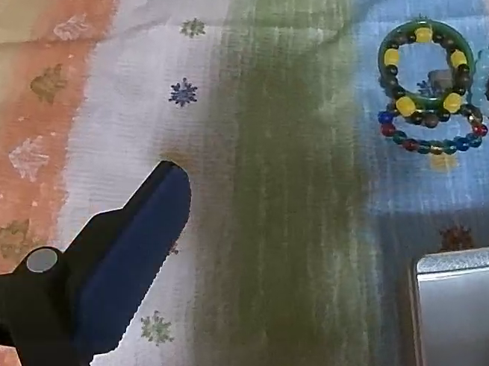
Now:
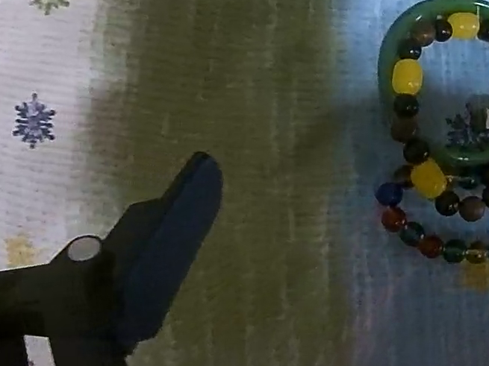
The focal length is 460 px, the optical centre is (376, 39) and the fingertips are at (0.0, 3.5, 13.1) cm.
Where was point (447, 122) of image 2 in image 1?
[417, 84]
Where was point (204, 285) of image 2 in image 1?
[285, 165]
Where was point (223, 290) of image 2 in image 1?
[295, 167]
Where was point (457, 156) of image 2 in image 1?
[423, 98]
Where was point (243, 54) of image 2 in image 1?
[305, 55]
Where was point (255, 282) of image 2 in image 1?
[314, 163]
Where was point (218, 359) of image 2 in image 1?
[290, 205]
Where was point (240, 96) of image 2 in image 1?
[304, 75]
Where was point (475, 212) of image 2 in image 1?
[432, 122]
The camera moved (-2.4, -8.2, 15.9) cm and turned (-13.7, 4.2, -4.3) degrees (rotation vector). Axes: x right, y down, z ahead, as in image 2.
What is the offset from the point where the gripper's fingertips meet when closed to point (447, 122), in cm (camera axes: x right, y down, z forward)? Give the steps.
In image 1: (417, 84)
Lens distortion: small
With the camera's turn undone = (417, 84) rotated by (13.7, -4.2, 4.3) degrees = (384, -25)
Disparity in y = -25 − 122 = -147 px
Pixels from centre = -25 − 39 = -64 px
Depth = (focal length × move down − pixels from centre × move ahead) / disparity = (460 × (-8.2) − (-64) × 15.9) / (-147) = (-3772 − (-1017.6)) / (-147) = -2754.4 / (-147) = 18.7 cm
Right of the camera ≈ 3.0 cm
Down from the camera ≈ 3.5 cm
From the fingertips = (right, down, depth) − fingertips = (3.0, 3.5, 18.7) − (0.0, 3.5, 13.1) = (3.0, 0.0, 5.6) cm
Would closing now pinch that exact spot? no
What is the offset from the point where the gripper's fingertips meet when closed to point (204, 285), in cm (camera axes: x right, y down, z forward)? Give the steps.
In image 1: (285, 165)
Lens distortion: too large to triangulate
Depth ≈ 14.2 cm
Right of the camera ≈ -6.3 cm
Down from the camera ≈ 9.0 cm
From the fingertips = (right, down, depth) − fingertips = (-6.3, 9.0, 14.2) − (0.0, 3.5, 13.1) = (-6.3, 5.5, 1.1) cm
Would closing now pinch that exact spot? no
